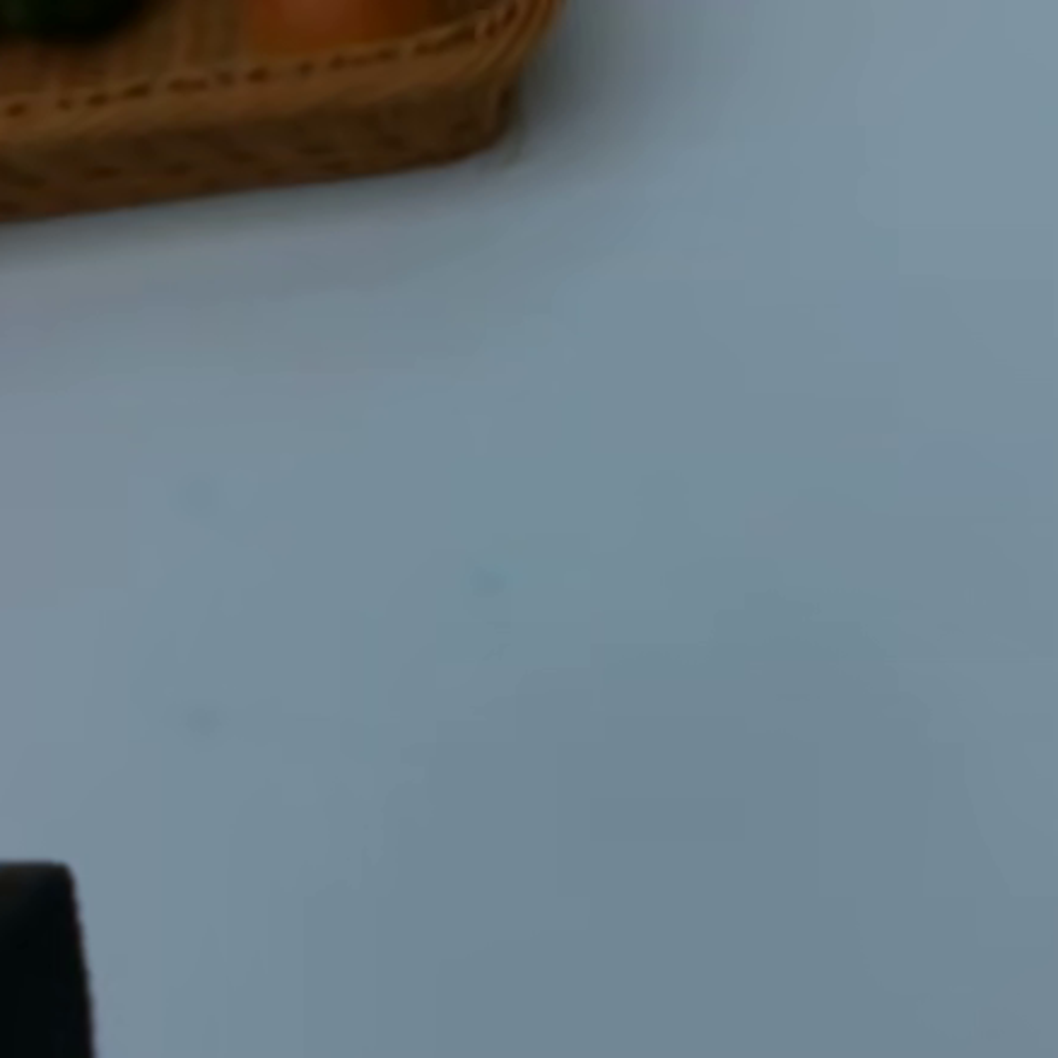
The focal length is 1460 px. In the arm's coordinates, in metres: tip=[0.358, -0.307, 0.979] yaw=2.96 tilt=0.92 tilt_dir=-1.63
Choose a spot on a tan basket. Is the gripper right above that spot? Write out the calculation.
Tan basket: pixel (160, 104)
Spot straight below the gripper: below the picture
Gap right in the picture ≈ -0.150 m
Gap up in the picture ≈ 0.298 m
Picture right, in the arm's axes = (cos(yaw), sin(yaw)) = (cos(2.96), sin(2.96)) = (-0.984, 0.181)
Picture up, in the arm's axes = (-sin(yaw), cos(yaw)) = (-0.181, -0.984)
Move = gap right × picture right + gap up × picture up = -0.150 × (-0.984, 0.181) + 0.298 × (-0.181, -0.984) = (0.094, -0.320) m
New position = tip + move = (0.358, -0.307) + (0.094, -0.320) = (0.452, -0.627) m
Distance to move = √(0.094² + (-0.320)²) = 0.334 m
Lined up (within 0.02 m)? 0.334 ≥ 0.02, so no
